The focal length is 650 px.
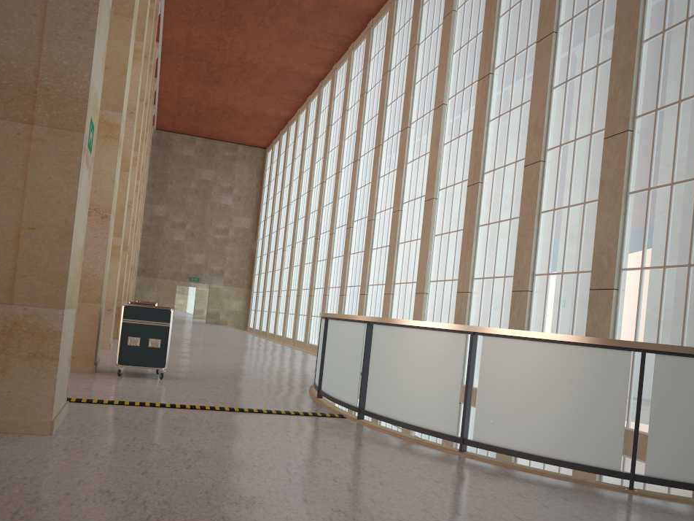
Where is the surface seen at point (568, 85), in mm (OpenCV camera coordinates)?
(5732, -4510, 17087)

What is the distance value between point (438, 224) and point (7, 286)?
1786 cm

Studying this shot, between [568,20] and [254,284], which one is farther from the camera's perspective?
[254,284]

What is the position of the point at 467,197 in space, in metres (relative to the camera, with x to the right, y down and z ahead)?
(3.94, -2.05, 21.34)

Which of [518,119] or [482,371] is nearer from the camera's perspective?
[482,371]

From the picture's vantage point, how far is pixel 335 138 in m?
39.0

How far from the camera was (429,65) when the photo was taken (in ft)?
86.5

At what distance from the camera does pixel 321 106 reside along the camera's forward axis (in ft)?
143

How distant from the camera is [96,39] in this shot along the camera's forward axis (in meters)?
7.83

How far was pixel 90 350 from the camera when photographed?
13.6 meters

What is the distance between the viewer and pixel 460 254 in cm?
2159

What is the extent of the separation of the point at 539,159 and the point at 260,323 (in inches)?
1582

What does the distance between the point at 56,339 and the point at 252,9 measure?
30.7m

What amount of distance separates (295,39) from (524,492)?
3481 cm

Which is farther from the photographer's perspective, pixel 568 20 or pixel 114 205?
pixel 568 20

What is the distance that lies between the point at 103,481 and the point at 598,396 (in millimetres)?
5686

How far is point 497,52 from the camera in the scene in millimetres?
21066

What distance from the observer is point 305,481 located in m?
6.37

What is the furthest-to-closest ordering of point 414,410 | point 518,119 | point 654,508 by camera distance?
point 518,119 > point 414,410 > point 654,508

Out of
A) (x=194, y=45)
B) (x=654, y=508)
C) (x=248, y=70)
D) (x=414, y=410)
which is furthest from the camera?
(x=248, y=70)

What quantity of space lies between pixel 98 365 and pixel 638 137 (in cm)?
1310

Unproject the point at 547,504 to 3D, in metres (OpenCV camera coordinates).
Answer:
(2.06, 2.50, 6.49)

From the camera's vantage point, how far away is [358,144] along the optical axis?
111 ft
